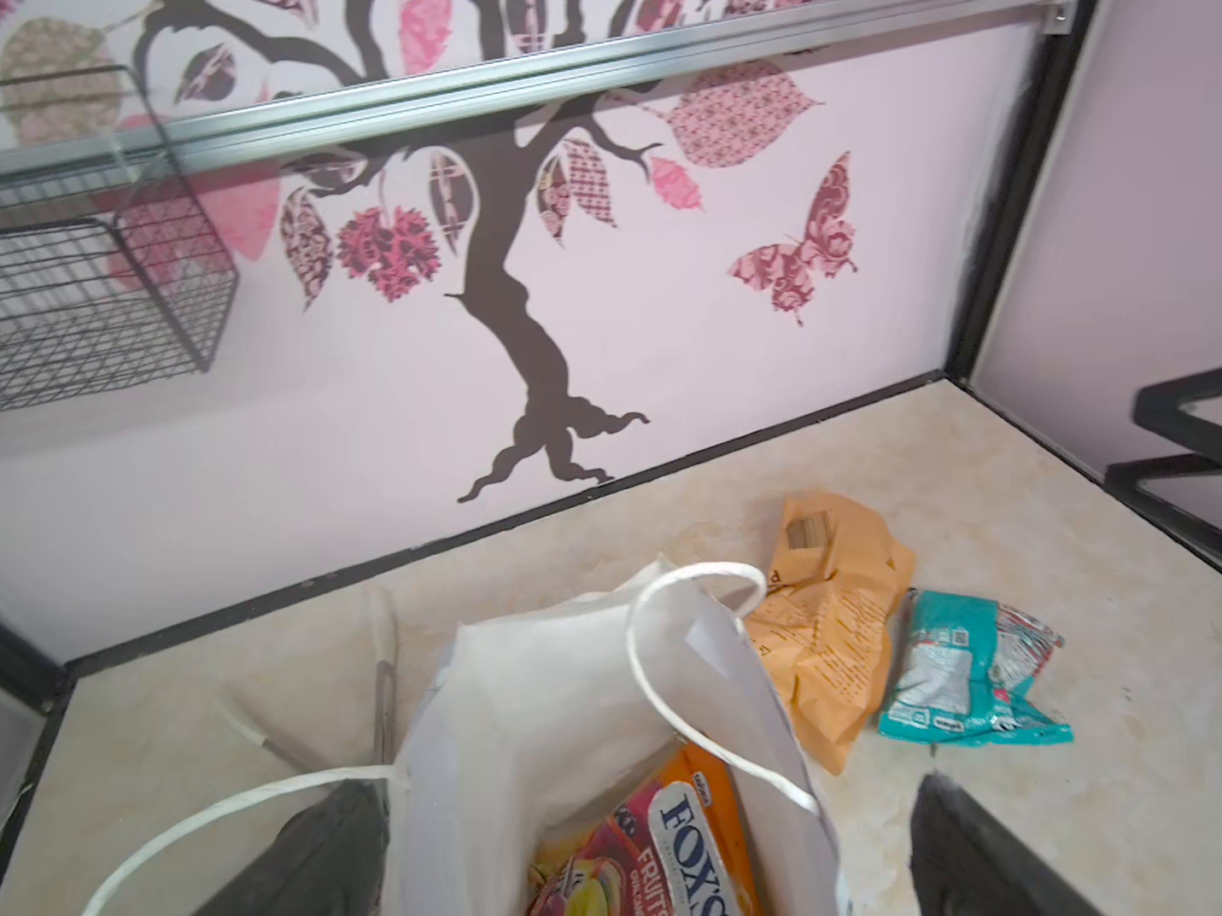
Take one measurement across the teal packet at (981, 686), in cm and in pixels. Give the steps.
True size ≈ 12.1 cm
Opposite edges: (973, 745), (994, 601)
Size in pixels = √((994 - 973)² + (745 - 601)²) = 146 px
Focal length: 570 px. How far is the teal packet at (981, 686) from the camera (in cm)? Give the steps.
Depth = focal length · true size / size in pixels = 570 · 12.1 / 146 = 47.2 cm
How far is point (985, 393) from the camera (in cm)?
85.9
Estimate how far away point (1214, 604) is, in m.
0.537
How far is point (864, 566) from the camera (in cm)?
54.6
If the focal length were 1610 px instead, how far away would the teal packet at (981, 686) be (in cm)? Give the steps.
Depth = focal length · true size / size in pixels = 1610 · 12.1 / 146 = 133.4 cm
